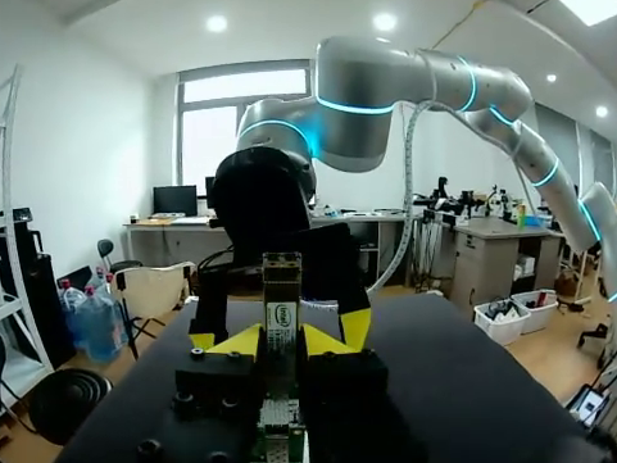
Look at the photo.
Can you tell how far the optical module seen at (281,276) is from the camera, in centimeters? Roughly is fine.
Approx. 11 centimeters
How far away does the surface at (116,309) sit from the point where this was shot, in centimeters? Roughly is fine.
Approx. 137 centimeters
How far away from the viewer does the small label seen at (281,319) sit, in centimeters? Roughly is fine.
Approx. 11 centimeters
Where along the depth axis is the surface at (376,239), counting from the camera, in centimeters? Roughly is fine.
Approx. 276 centimeters
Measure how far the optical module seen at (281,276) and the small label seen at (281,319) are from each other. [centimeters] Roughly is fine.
Approx. 2 centimeters
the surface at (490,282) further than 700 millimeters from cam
Yes
